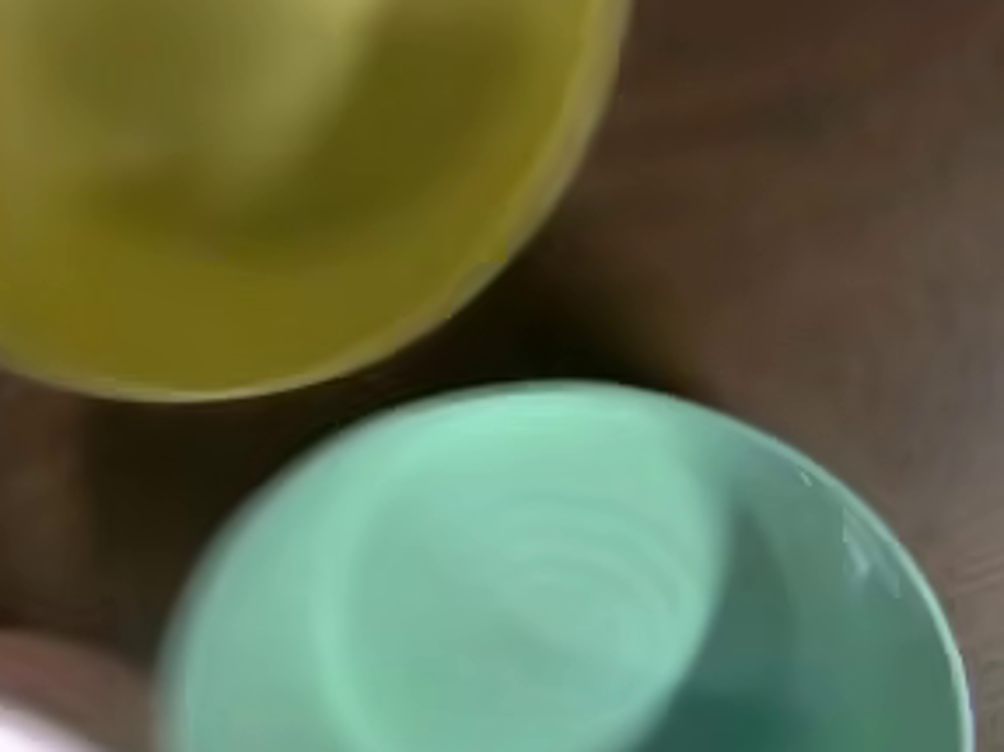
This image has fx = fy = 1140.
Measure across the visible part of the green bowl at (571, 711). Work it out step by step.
Real size ≈ 12.2 cm
Edges: (173, 727), (970, 727)
Apparent size = 970 - 173 = 797 px
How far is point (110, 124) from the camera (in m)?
0.198
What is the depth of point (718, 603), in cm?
20.7
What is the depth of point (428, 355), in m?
0.204
